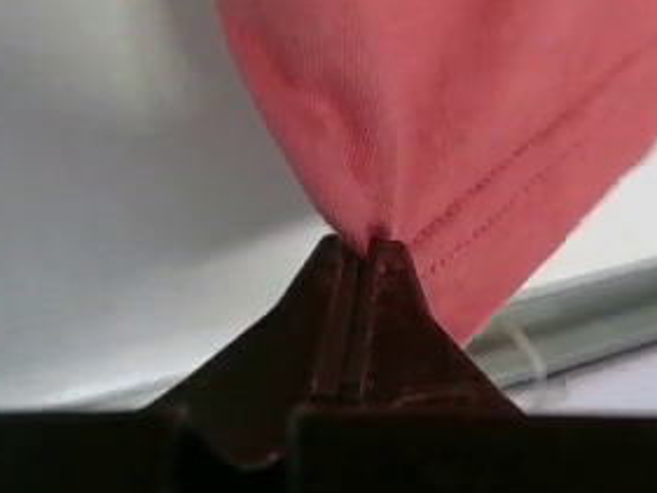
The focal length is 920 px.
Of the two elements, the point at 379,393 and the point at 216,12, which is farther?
the point at 216,12

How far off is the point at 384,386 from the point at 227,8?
7.6cm

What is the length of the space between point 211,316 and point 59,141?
0.062 meters

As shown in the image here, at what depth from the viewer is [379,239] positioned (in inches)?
5.49

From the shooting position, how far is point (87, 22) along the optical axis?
0.467 feet

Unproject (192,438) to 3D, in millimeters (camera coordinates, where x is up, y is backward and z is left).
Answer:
(-8, -43, 6)

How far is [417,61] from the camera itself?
15.6cm

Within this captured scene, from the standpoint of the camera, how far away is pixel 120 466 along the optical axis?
38mm

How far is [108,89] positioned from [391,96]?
1.84 inches

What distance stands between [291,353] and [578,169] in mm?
116

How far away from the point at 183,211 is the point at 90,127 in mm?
29

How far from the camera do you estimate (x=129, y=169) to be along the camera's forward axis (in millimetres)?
166

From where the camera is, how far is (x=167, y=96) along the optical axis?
158 millimetres

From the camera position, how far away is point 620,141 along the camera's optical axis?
19.6 cm

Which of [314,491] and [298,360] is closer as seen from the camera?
[314,491]

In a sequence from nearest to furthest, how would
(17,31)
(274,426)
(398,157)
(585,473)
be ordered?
(585,473) → (274,426) → (17,31) → (398,157)

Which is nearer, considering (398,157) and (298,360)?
(298,360)

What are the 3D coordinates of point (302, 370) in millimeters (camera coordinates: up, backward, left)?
(-12, -92, 2)

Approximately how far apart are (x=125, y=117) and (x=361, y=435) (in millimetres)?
132

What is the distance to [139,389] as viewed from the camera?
0.213 m

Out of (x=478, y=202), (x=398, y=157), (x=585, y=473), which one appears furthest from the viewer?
(x=478, y=202)

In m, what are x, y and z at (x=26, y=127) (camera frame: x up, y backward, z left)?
(0.020, -0.152, 0.049)

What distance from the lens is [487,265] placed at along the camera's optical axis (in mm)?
193
